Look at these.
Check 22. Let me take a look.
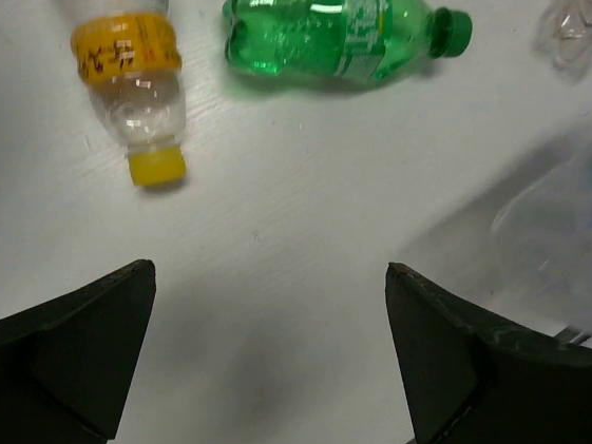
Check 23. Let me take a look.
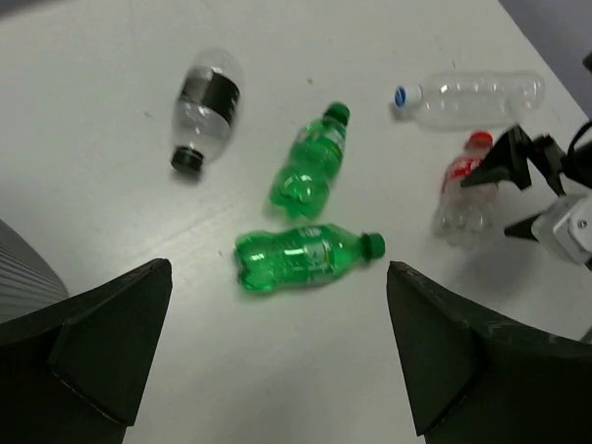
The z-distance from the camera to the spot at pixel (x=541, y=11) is 0.63 meters.
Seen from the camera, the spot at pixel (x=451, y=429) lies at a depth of 0.09 meters.
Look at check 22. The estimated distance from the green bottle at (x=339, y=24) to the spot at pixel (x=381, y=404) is 0.27 meters.
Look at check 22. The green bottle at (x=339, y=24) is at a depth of 0.24 meters.
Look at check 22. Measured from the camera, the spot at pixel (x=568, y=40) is 0.32 meters away.
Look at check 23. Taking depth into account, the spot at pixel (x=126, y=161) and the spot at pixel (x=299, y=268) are 0.22 meters apart.
